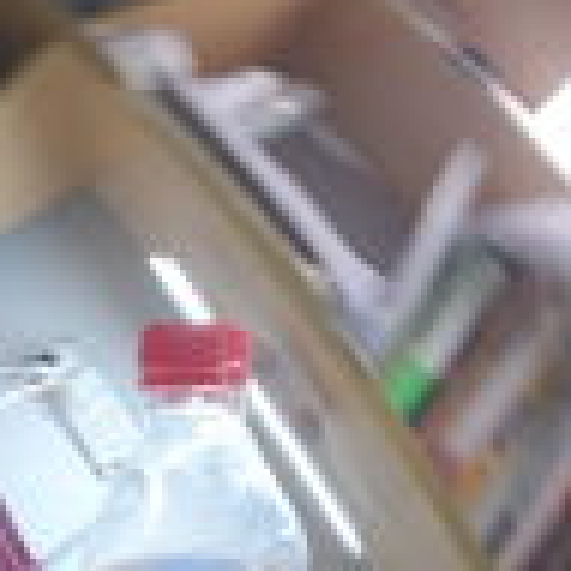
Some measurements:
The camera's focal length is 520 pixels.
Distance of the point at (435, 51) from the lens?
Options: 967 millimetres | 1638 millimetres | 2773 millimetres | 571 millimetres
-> 571 millimetres
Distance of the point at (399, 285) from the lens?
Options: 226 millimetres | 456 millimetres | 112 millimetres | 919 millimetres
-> 456 millimetres
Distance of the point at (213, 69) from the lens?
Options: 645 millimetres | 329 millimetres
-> 645 millimetres
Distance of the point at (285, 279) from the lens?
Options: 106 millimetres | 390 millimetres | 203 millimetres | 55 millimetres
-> 390 millimetres
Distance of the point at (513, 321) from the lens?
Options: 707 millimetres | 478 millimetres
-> 478 millimetres
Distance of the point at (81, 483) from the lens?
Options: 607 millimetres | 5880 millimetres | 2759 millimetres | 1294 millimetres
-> 607 millimetres
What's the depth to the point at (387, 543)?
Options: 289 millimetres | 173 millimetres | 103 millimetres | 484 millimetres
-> 484 millimetres
